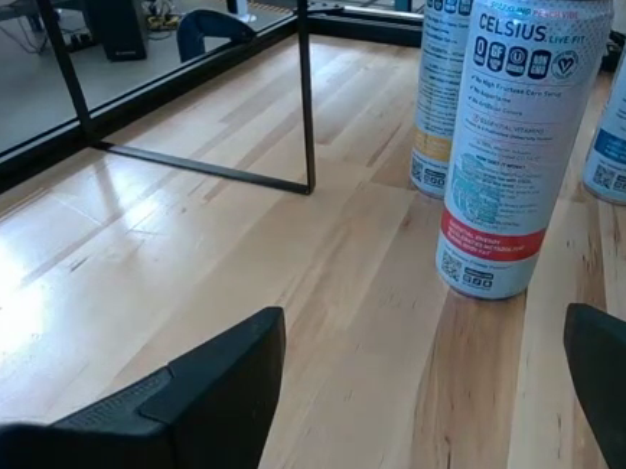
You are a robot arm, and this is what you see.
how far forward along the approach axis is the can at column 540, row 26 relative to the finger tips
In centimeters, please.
9.3cm along the approach axis.
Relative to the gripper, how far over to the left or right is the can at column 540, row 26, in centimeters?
4.8cm to the right to line up with the can at column 540, row 26.
